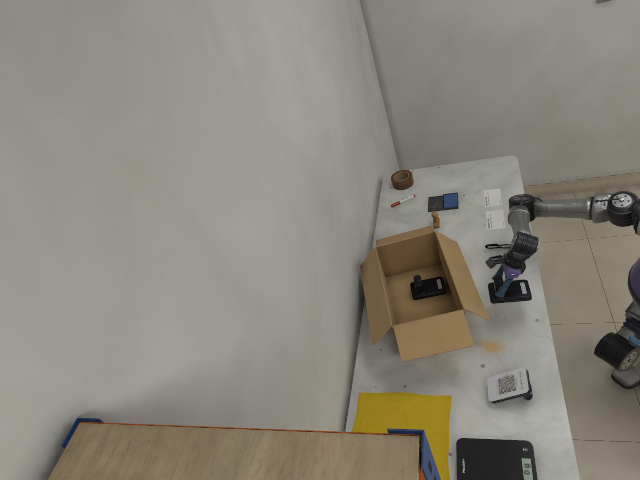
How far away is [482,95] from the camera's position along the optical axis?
9.366 ft

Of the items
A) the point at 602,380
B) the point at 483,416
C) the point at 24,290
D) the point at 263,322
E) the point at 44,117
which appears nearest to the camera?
the point at 24,290

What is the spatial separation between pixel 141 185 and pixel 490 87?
2.520 meters

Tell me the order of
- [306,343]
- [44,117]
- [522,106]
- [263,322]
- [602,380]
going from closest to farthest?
[44,117], [263,322], [306,343], [602,380], [522,106]

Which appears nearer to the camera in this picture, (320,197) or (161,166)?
(161,166)

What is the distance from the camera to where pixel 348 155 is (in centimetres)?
208.4

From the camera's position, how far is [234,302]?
3.471 feet

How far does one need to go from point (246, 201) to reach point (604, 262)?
7.806ft

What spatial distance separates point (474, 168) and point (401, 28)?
0.899 m

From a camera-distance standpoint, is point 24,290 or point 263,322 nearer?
point 24,290

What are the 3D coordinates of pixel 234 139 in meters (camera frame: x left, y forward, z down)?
(0.201, 1.130, -0.236)

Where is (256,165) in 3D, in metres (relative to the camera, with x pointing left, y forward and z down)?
(0.162, 1.227, -0.190)

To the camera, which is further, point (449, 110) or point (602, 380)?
point (449, 110)

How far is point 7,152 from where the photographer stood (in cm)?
58.6

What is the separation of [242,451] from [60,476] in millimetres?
235

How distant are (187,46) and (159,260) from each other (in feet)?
1.493

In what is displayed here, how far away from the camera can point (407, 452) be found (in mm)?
471

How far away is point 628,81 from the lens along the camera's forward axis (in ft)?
8.699

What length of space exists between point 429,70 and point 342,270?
157.4 centimetres

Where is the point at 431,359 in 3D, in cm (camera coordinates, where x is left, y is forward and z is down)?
(-40.5, 174.6, 43.5)

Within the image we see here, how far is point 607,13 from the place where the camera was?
2.443m

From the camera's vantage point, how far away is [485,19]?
256.6 cm

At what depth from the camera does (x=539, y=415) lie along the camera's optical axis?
1490mm
